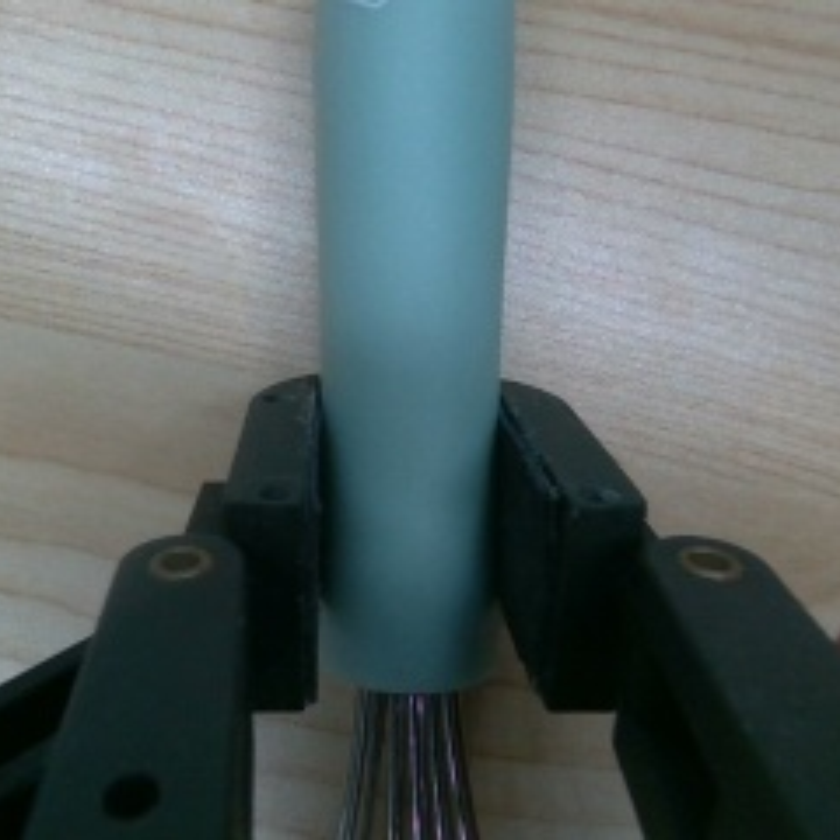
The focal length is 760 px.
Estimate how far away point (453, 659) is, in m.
0.09
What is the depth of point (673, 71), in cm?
10.9
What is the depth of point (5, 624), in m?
0.11
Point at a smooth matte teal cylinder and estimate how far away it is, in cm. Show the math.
Location: (414, 57)
Edges: (323, 346), (498, 346)
Apparent size = 498 - 323 = 175 px
Actual size ~ 1.9 cm
Depth = focal length * actual size / apparent size = 760 * 1.9 / 175 = 8.3 cm
